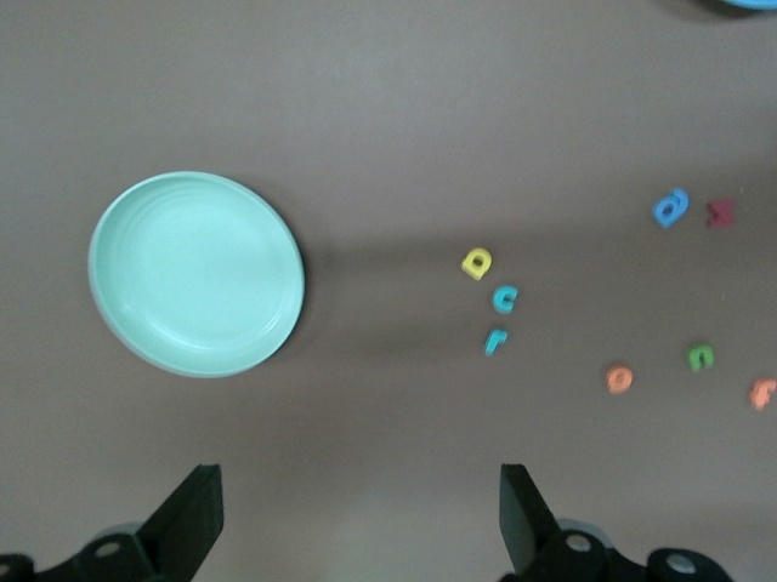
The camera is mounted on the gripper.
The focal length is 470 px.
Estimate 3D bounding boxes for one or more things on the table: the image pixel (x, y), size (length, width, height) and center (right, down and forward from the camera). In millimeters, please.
1. blue plate: [197, 274]; [193, 193, 23]; [-180, -13, 455] mm

